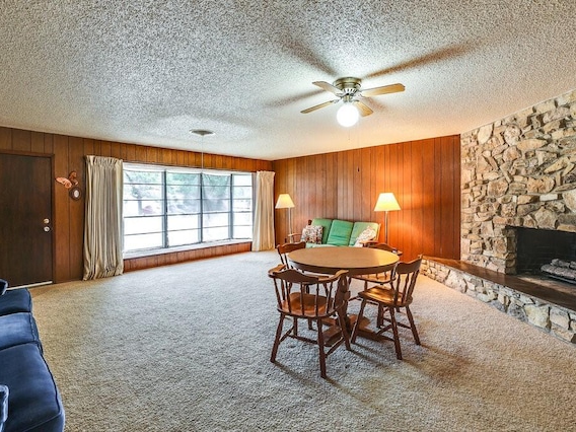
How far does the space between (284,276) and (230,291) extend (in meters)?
2.27

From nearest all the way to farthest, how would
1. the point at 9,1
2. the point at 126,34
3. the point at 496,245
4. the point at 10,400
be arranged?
the point at 10,400 < the point at 9,1 < the point at 126,34 < the point at 496,245

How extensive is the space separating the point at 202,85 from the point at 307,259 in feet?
6.31

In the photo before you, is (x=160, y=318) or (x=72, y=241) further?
(x=72, y=241)

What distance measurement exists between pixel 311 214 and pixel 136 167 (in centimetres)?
381

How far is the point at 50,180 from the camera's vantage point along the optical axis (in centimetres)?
469

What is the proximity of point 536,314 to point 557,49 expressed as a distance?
2.41 m

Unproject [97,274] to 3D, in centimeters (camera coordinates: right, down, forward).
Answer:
(-317, 97, 506)

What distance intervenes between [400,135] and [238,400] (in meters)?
4.46

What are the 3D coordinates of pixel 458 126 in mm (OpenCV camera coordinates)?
(2495, -1310, 4385)

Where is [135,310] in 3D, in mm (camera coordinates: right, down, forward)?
(-1796, 1116, 3564)

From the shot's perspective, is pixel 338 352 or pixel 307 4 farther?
pixel 338 352

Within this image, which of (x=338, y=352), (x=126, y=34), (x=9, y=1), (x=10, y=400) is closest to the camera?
(x=10, y=400)

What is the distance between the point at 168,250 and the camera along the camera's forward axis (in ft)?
19.9

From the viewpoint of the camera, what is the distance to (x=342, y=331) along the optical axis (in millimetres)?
2628

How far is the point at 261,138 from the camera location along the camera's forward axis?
17.1ft

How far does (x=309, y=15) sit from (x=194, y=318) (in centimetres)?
300

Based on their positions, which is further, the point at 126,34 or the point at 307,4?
the point at 126,34

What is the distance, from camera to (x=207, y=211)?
22.8 ft

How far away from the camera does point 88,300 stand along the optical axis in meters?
3.92

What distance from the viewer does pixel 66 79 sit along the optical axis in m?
2.68

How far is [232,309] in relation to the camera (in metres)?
3.57

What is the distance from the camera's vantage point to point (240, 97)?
320cm
